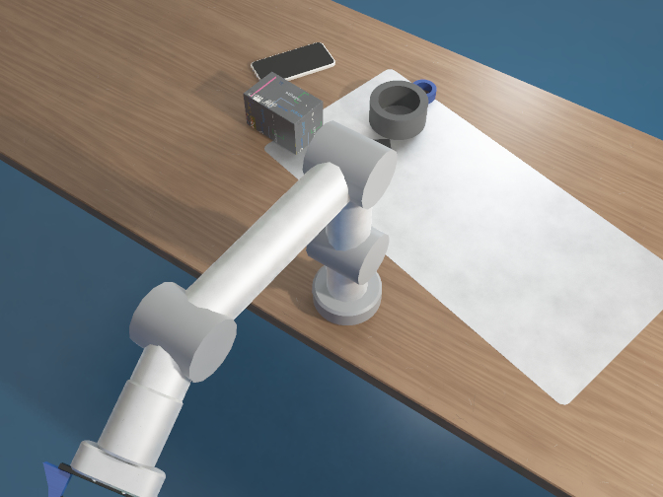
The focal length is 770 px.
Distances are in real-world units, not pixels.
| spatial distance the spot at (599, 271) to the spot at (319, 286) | 0.4 metres |
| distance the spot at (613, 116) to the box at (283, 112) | 1.6 metres |
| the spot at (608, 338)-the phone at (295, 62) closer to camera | the spot at (608, 338) |
